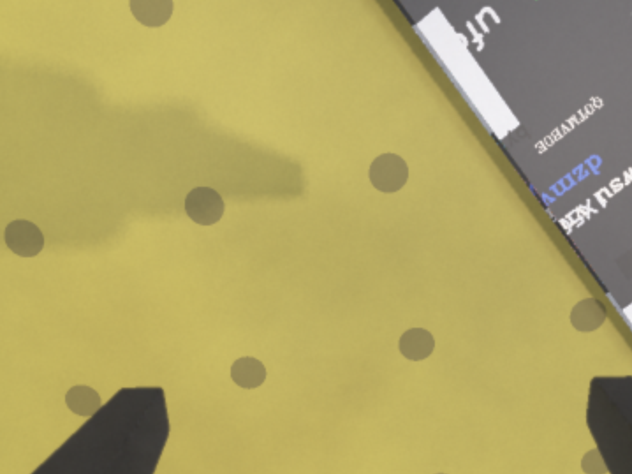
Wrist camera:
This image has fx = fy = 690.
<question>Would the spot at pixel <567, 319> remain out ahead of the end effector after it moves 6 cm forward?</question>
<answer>Yep</answer>
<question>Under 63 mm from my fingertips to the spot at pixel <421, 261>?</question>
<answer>Nope</answer>
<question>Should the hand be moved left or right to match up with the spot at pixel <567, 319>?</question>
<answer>Should be right.</answer>
